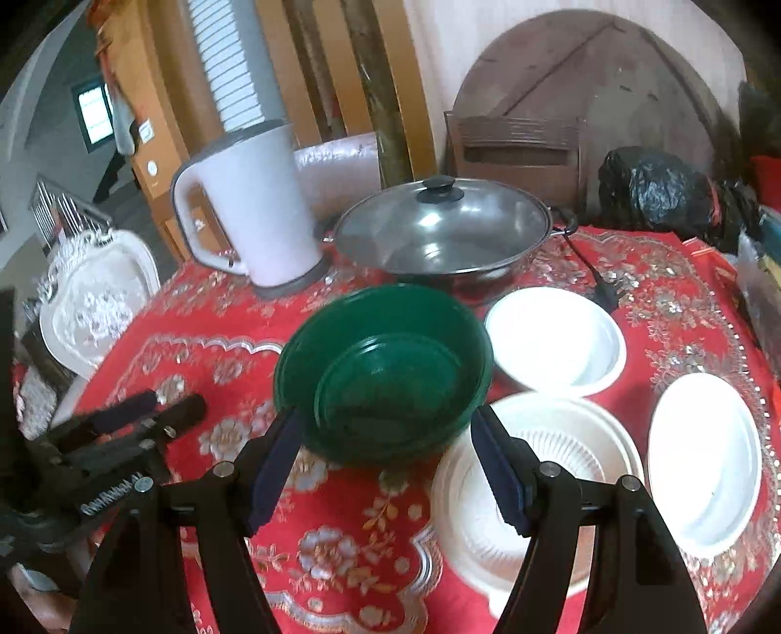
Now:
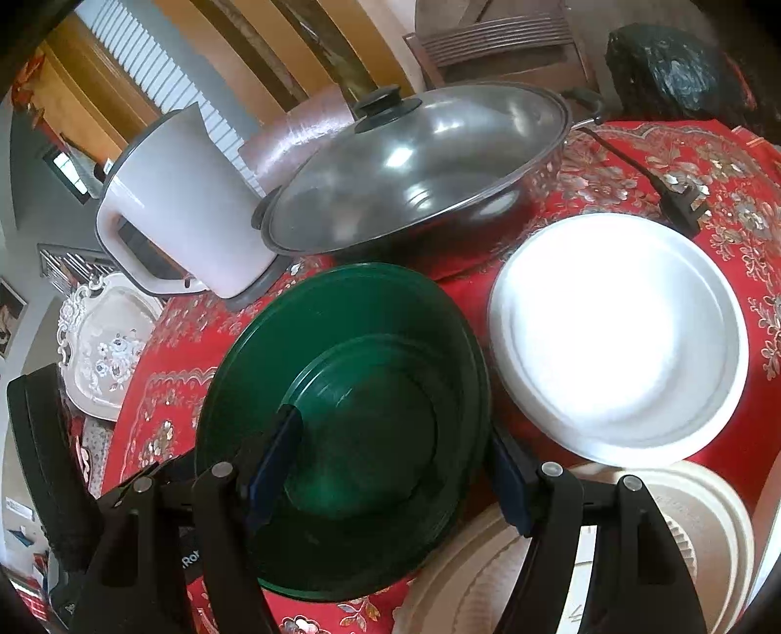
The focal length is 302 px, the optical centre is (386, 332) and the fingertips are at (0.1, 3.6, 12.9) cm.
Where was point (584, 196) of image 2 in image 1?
[546, 277]
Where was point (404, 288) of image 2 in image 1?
[450, 306]
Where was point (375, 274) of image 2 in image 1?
[430, 293]
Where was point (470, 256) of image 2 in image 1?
[469, 300]
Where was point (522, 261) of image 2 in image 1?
[503, 306]
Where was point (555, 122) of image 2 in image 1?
[541, 228]
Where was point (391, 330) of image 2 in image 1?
[427, 334]
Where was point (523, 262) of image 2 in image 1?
[503, 307]
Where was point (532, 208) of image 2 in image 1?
[513, 279]
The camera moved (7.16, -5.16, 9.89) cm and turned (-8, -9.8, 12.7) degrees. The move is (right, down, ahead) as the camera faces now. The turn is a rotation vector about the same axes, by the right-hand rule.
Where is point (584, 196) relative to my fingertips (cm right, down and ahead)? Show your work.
In image 1: (546, 277)
Lens distortion: too large to triangulate
Depth ≈ 19.0 cm
Right of the camera ≈ 16.2 cm
Down from the camera ≈ -11.1 cm
From the fingertips = (right, down, depth) − fingertips = (16.2, -11.1, 19.0) − (0.1, 3.6, 12.9) = (16.1, -14.7, 6.1) cm
Between the fingers? no
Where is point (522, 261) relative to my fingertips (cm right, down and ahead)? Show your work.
In image 1: (503, 306)
Lens distortion: small
Corrected for the turn = (503, 306) rotated by (8, 9.8, -12.7) degrees = (557, 224)
Shift in y = 224 − 261 = -37 px
Pixels from centre = 224 − 332 = -108 px
Depth = (focal length × move down − pixels from centre × move ahead) / shift = (302 × (-5.16) − (-108) × 9.89) / (-37) = (-1558.32 − (-1068.12)) / (-37) = -490.2 / (-37) = 13.2 cm
Right of the camera ≈ 6.5 cm
Down from the camera ≈ -3.4 cm
From the fingertips = (right, down, depth) − fingertips = (6.5, -3.4, 13.2) − (0.1, 3.6, 12.9) = (6.4, -7.0, 0.3) cm
Between the fingers? no
